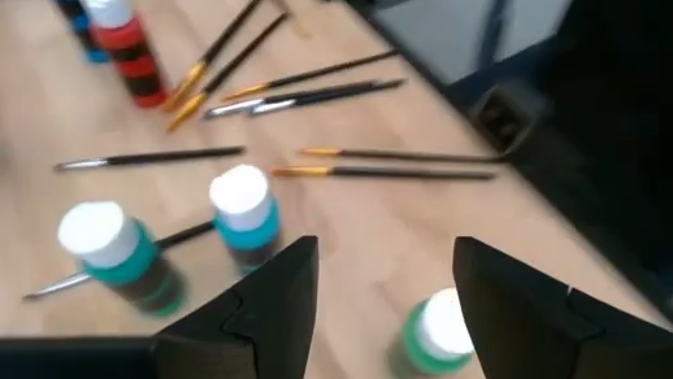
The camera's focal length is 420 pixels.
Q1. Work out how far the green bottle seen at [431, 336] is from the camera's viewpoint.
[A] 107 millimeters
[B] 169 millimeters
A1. [B] 169 millimeters

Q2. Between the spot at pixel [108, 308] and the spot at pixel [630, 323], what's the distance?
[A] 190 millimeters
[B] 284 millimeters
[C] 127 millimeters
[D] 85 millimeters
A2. [B] 284 millimeters

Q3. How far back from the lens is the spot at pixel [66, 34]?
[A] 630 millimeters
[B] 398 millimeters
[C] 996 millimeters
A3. [B] 398 millimeters

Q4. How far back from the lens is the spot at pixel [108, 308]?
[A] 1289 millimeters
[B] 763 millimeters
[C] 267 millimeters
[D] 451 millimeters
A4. [C] 267 millimeters

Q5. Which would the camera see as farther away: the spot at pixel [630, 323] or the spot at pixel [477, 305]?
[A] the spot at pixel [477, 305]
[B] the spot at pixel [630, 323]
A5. [A] the spot at pixel [477, 305]

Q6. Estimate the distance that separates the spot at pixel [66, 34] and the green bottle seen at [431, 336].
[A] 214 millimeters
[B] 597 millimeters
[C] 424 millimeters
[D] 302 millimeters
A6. [C] 424 millimeters

